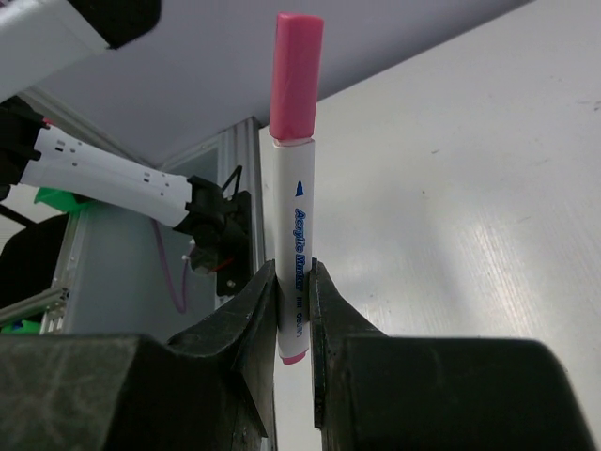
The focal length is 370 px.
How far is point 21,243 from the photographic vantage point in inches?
64.42

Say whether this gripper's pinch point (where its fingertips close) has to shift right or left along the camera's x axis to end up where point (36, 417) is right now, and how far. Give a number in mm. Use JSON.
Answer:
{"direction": "left", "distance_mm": 17}

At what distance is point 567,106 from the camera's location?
1.651 ft

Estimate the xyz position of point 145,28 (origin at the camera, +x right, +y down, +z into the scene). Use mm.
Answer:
(-135, -161, 302)

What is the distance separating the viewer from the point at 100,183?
0.463 meters

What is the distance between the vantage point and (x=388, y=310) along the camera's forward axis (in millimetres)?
493

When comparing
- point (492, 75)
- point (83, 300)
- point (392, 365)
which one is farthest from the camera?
point (83, 300)

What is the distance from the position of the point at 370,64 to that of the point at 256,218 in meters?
0.378

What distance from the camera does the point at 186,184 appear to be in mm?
542

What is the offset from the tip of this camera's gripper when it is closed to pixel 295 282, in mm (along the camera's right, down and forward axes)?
(1, 2, -23)

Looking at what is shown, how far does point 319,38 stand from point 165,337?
2.178 feet

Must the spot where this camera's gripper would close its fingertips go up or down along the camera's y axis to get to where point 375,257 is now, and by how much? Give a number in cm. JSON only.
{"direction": "down", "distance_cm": 3.1}

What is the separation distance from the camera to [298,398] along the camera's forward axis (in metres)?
0.497

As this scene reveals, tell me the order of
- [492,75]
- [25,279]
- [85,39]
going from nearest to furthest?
[85,39]
[492,75]
[25,279]

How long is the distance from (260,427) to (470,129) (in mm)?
567

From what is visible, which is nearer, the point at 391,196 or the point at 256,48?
the point at 391,196

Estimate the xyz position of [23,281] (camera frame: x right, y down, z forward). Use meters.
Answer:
(-1.161, 0.235, 1.485)

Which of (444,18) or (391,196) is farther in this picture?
(444,18)

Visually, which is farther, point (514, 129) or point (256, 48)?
point (256, 48)

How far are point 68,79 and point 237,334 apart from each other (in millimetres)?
792

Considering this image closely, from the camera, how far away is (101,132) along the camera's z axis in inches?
30.71

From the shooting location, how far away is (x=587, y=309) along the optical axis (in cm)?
39.5

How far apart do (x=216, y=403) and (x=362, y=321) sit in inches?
1.57

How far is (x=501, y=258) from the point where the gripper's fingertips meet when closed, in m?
0.396

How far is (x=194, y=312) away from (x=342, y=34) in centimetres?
56.5

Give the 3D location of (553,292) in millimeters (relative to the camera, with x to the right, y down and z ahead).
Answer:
(280, 79, 416)

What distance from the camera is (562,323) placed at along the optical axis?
39.9cm
